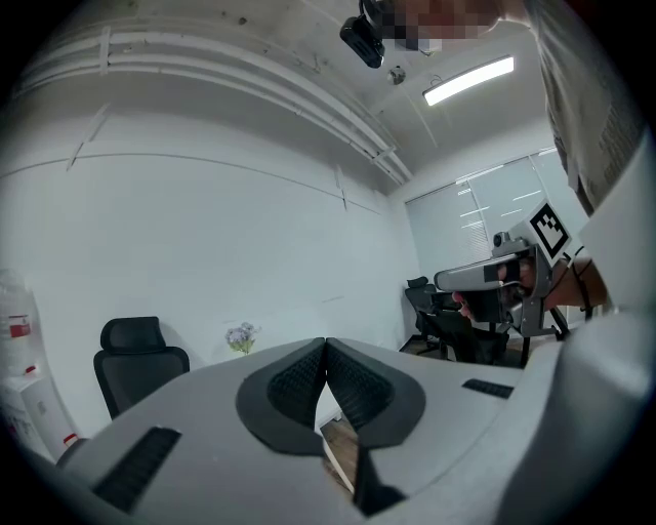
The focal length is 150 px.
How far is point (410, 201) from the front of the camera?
228.3 cm

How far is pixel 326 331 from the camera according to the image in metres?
1.19

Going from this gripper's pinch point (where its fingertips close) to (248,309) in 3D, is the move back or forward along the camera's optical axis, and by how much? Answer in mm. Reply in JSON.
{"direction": "forward", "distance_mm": 746}

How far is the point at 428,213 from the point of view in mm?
2079

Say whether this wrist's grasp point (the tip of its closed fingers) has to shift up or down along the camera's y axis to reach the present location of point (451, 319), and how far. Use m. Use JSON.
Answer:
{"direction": "down", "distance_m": 0.323}

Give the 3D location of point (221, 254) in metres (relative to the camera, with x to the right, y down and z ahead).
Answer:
(-0.610, -0.058, 0.808)

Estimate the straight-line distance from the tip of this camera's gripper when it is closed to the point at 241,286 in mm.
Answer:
907

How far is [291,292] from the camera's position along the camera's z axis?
1.06m

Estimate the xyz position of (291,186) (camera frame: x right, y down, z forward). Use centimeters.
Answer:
(-29.7, -67.9, 123.5)

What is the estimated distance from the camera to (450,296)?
900 mm

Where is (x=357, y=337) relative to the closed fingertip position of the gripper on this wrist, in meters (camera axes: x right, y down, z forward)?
(0.295, 0.660, 1.297)

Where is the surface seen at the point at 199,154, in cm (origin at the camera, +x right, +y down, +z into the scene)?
(-87.4, -76.3, 75.0)

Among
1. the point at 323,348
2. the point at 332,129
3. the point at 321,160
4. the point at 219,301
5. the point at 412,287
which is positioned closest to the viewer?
the point at 323,348

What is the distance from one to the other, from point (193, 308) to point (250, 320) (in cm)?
33.3

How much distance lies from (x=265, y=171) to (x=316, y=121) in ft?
2.25

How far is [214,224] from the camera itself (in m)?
0.80

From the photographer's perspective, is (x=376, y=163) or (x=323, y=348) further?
(x=376, y=163)

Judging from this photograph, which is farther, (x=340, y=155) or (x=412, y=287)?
(x=412, y=287)

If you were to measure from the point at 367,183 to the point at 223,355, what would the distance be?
102.87 inches

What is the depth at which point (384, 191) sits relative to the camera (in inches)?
100.78

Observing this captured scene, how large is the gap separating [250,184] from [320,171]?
0.83 meters

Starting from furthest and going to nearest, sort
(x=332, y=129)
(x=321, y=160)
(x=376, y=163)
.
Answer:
(x=376, y=163) > (x=321, y=160) > (x=332, y=129)

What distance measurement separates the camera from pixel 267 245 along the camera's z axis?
1008 millimetres

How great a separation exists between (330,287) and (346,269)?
284mm

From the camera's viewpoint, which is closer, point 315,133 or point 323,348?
point 323,348

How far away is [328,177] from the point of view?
1.59 m

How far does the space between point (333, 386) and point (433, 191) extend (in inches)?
110.06
